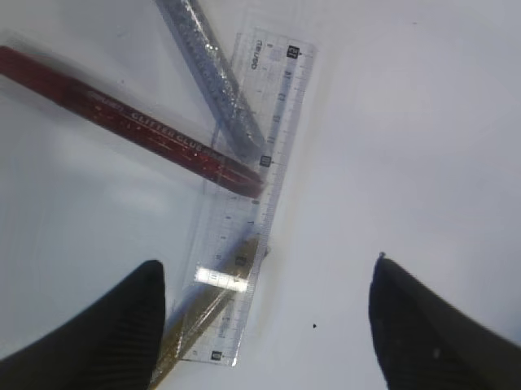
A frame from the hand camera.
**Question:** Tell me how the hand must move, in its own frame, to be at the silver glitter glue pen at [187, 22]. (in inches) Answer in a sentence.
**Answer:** It's 1.4 inches to the left, 3.0 inches up and 3.4 inches forward.

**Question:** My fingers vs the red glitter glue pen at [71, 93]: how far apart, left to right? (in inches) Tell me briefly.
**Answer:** 3.3 inches to the left, more or less.

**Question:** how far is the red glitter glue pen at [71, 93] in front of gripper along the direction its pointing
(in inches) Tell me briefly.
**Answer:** Something like 2.9 inches.

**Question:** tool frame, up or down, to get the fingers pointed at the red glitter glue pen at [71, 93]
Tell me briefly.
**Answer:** You'd move up.

